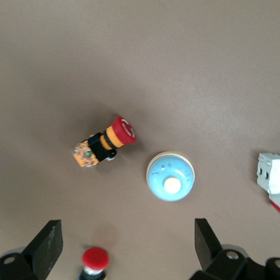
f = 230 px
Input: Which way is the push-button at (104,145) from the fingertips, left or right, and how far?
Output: Roughly 36 millimetres to the left.
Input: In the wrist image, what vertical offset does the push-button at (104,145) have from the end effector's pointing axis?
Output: That's 41 millimetres up, gripper frame.
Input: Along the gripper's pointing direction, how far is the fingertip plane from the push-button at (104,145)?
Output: 123 millimetres.
